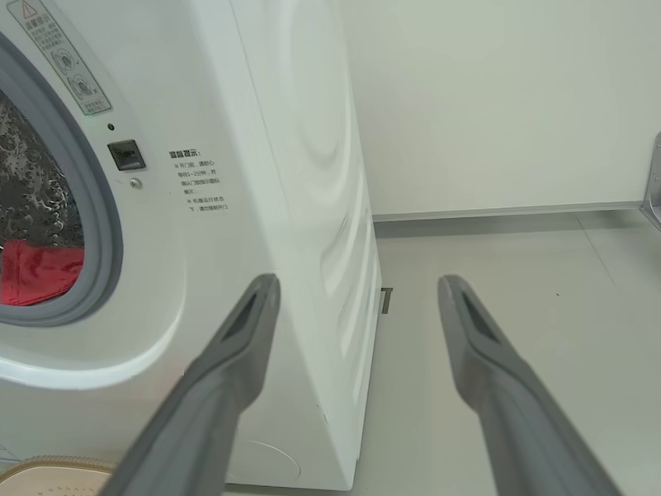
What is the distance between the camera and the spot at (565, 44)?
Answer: 26.4 in
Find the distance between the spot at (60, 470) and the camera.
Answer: 18.0 in
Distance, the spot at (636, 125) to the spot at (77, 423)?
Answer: 39.5 in
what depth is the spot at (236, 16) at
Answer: 10.0 in
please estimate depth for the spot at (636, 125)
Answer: 28.4 in
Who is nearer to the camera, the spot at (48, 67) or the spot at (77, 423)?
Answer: The spot at (48, 67)
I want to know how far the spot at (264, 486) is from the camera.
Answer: 20.8 in
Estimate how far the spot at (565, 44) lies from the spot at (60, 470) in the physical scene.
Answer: 37.6 in
